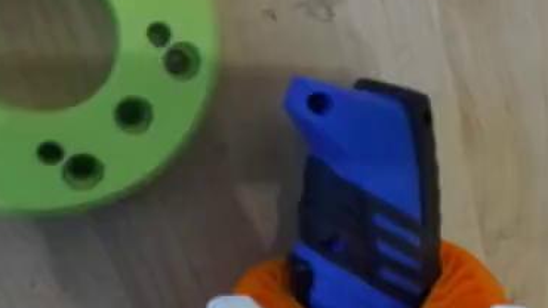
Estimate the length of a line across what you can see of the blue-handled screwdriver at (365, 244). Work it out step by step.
Real span ~ 4.4 cm
Endpoints: (295, 247), (439, 242)
Apparent span = sqrt((439 - 295)**2 + (247 - 242)**2) = 144 px
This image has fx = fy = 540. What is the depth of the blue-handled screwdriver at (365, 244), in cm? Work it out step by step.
Distance from the camera = focal length * real span / apparent span = 540 * 4.4 / 144 = 16.5 cm
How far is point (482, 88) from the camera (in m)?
0.220
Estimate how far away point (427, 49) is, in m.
0.203
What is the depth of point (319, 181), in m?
0.163
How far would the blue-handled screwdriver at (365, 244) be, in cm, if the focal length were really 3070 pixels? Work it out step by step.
Distance from the camera = focal length * real span / apparent span = 3070 * 4.4 / 144 = 93.8 cm
